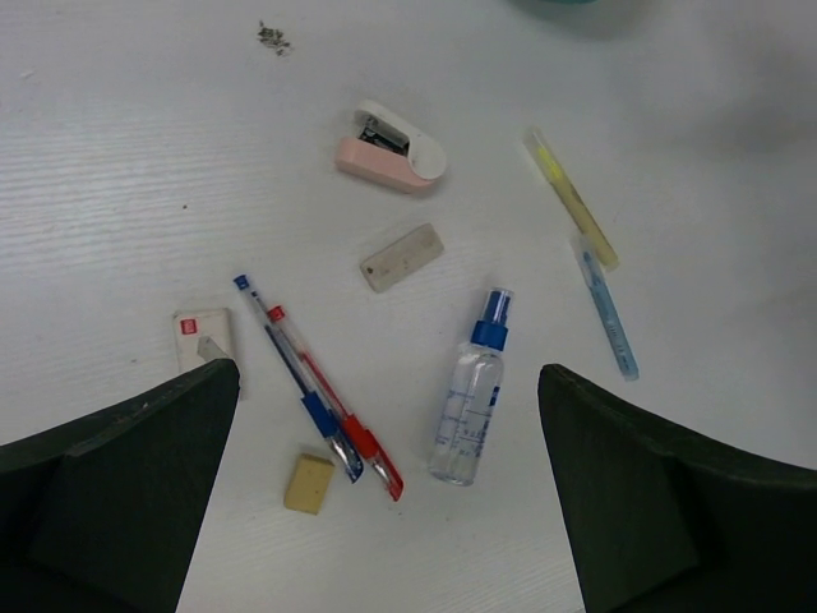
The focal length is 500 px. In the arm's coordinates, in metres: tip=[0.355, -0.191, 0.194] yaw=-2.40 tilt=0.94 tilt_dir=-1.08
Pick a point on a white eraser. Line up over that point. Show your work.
White eraser: pixel (418, 248)
Spot straight below the gripper: (306, 345)
Gap right in the picture ~ 0.069 m
Gap up in the picture ~ 0.063 m
Picture right, in the arm's axes = (cos(yaw), sin(yaw)) = (cos(-2.40), sin(-2.40)) = (-0.737, -0.675)
Picture up, in the arm's axes = (-sin(yaw), cos(yaw)) = (0.675, -0.737)
Move = gap right * picture right + gap up * picture up = 0.069 * (-0.737, -0.675) + 0.063 * (0.675, -0.737) = (-0.008, -0.093) m
Goal = tip + move = (0.355, -0.191) + (-0.008, -0.093) = (0.347, -0.284) m
Distance to move = sqrt((-0.008)**2 + (-0.093)**2) = 0.093 m
Lined up to begin with (within 0.02 m)? 0.093 >= 0.02, so no
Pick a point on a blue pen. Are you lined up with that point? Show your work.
Blue pen: pixel (327, 424)
Spot straight below the gripper: (306, 345)
Gap right in the picture ~ 0.013 m
Gap up in the picture ~ -0.050 m
Picture right, in the arm's axes = (cos(yaw), sin(yaw)) = (cos(-2.40), sin(-2.40)) = (-0.737, -0.675)
Picture up, in the arm's axes = (-sin(yaw), cos(yaw)) = (0.675, -0.737)
Move = gap right * picture right + gap up * picture up = 0.013 * (-0.737, -0.675) + (-0.050) * (0.675, -0.737) = (-0.043, 0.028) m
Goal = tip + move = (0.355, -0.191) + (-0.043, 0.028) = (0.312, -0.163) m
Distance to move = sqrt((-0.043)**2 + 0.028**2) = 0.051 m
Lined up (within 0.02 m)? 0.051 >= 0.02, so no
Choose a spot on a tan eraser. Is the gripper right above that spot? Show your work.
Tan eraser: pixel (313, 473)
Spot straight below the gripper: (306, 345)
Gap right in the picture ~ 0.004 m
Gap up in the picture ~ -0.078 m
Picture right, in the arm's axes = (cos(yaw), sin(yaw)) = (cos(-2.40), sin(-2.40)) = (-0.737, -0.675)
Picture up, in the arm's axes = (-sin(yaw), cos(yaw)) = (0.675, -0.737)
Move = gap right * picture right + gap up * picture up = 0.004 * (-0.737, -0.675) + (-0.078) * (0.675, -0.737) = (-0.056, 0.055) m
Goal = tip + move = (0.355, -0.191) + (-0.056, 0.055) = (0.299, -0.136) m
Distance to move = sqrt((-0.056)**2 + 0.055**2) = 0.078 m
Lined up (within 0.02 m)? 0.078 >= 0.02, so no
